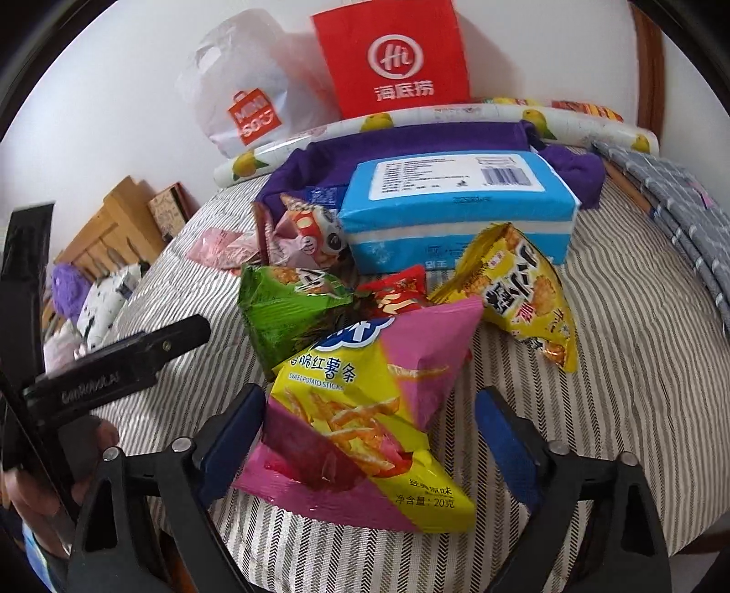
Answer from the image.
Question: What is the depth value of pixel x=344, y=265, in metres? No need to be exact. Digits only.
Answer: 0.20

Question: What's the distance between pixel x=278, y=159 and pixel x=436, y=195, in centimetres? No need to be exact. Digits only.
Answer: 38

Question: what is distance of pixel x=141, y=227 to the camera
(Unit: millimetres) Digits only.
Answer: 655

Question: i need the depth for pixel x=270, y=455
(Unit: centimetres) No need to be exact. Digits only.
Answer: 10

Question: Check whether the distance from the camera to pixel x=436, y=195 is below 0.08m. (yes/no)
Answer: no

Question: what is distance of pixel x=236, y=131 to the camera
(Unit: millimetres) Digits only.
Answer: 405

